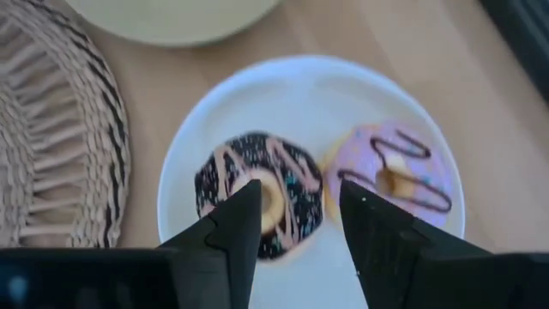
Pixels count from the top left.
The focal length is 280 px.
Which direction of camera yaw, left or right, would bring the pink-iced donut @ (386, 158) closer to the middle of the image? right
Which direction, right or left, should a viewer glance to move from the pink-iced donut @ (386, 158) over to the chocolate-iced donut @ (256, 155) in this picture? left
